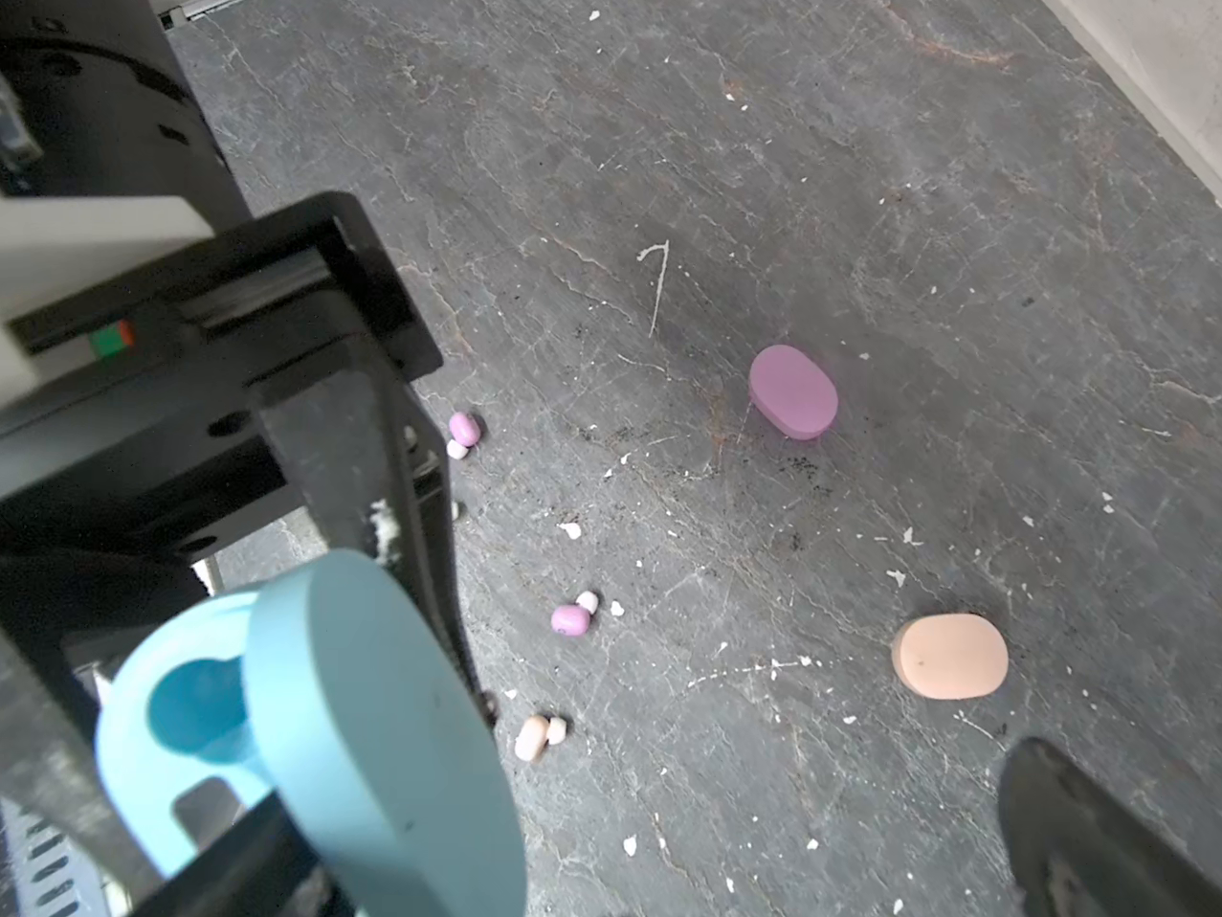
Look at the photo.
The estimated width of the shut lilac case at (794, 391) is 6.0 cm.
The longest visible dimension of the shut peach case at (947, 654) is 6.4 cm.
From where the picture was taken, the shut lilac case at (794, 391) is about 39.3 cm away.
